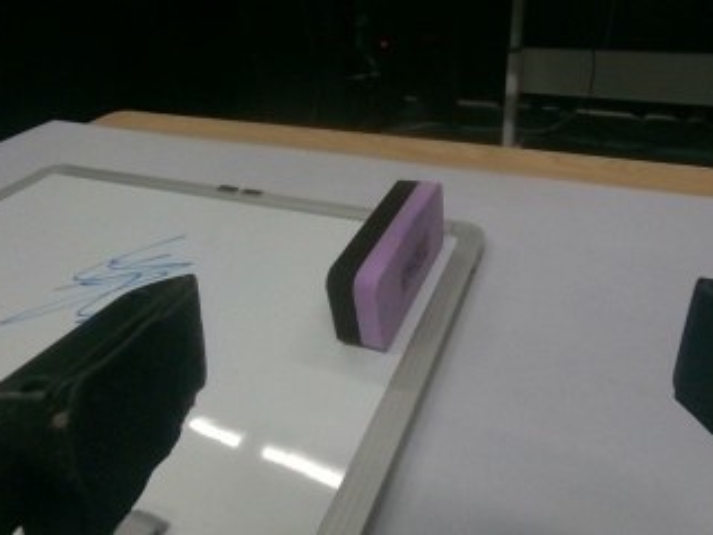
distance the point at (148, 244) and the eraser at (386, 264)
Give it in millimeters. The distance is about 219 mm.
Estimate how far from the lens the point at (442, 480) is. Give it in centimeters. 20.9 cm from the camera.
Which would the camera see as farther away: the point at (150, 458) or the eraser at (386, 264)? It would be the eraser at (386, 264).
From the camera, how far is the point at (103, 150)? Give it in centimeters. Close to 56.5 cm.
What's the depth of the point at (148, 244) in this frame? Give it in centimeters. Looks like 37.6 cm.
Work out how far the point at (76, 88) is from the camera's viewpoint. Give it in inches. The depth is 42.0 in.
